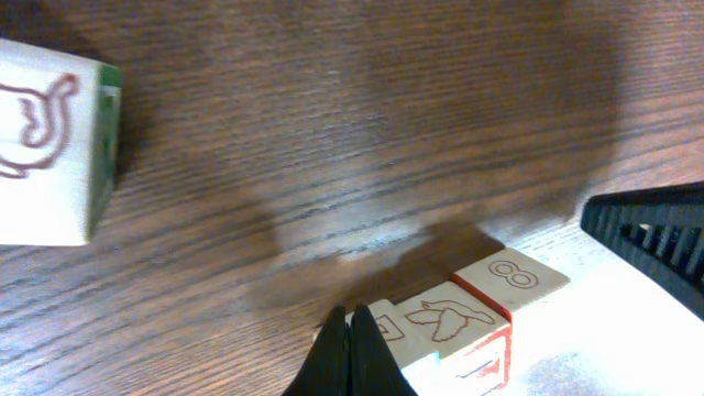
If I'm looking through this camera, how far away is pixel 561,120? 14.7 centimeters
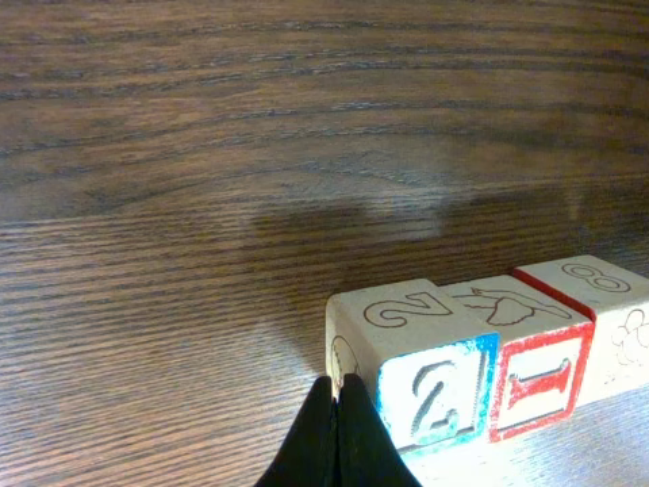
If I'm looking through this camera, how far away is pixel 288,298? 10.9 centimeters
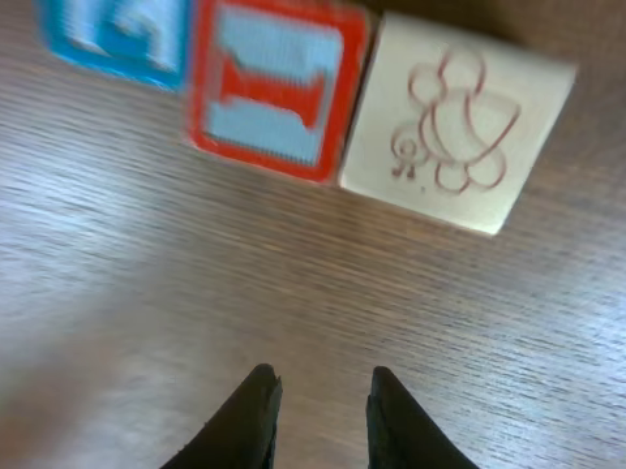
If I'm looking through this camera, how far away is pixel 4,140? 12.3 centimeters
